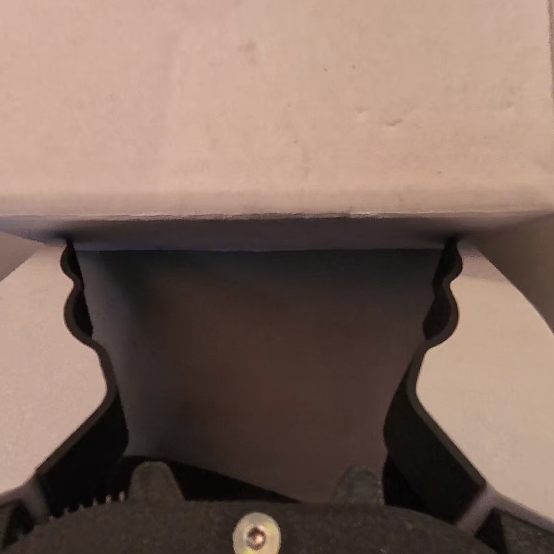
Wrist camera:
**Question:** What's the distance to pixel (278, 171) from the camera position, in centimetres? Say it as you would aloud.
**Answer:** Ten centimetres

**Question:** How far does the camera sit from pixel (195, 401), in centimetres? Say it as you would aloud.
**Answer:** Fifteen centimetres

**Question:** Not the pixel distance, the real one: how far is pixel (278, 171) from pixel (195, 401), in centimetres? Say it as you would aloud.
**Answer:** Nine centimetres

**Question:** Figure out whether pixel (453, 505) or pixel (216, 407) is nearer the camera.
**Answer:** Pixel (453, 505)

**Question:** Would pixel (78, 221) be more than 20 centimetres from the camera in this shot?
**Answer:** No

